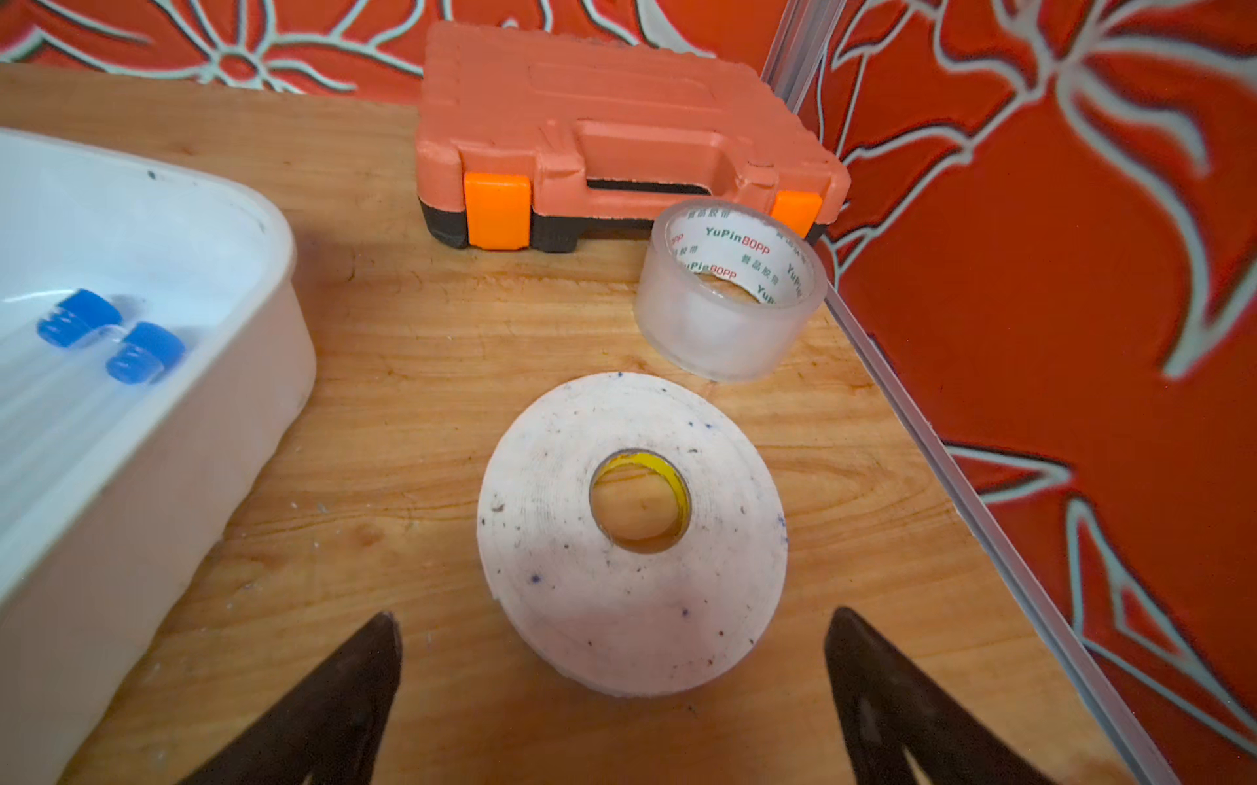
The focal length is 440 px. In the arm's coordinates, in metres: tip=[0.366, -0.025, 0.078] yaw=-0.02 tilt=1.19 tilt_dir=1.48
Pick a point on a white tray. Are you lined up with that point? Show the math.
White tray: pixel (159, 235)
Spot straight below the gripper: (581, 688)
Offset right in the picture ~ -0.185 m
Offset up in the picture ~ 0.131 m
Picture right, in the arm's axes = (cos(yaw), sin(yaw)) = (cos(-0.02), sin(-0.02)) = (1.000, -0.020)
Picture up, in the arm's axes = (-sin(yaw), cos(yaw)) = (0.020, 1.000)
Move = offset right * picture right + offset up * picture up = -0.185 * (1.000, -0.020) + 0.131 * (0.020, 1.000) = (-0.182, 0.135) m
Target = tip + move = (0.366, -0.025) + (-0.182, 0.135) = (0.184, 0.110) m
Length of the move = sqrt((-0.182)**2 + 0.135**2) = 0.227 m
Lined up (within 0.02 m)? 0.227 >= 0.02, so no
